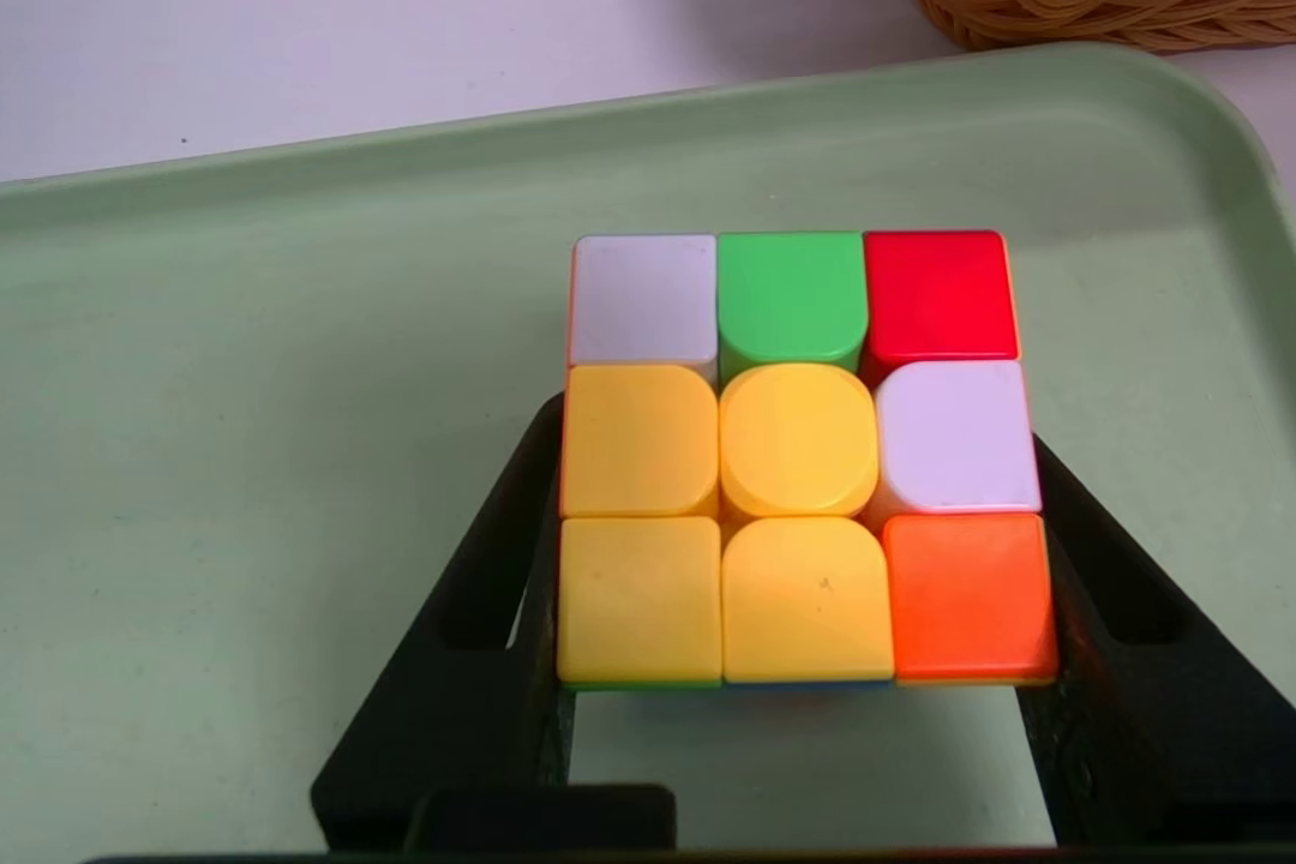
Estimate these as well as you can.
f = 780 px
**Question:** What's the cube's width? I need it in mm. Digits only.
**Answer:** 20

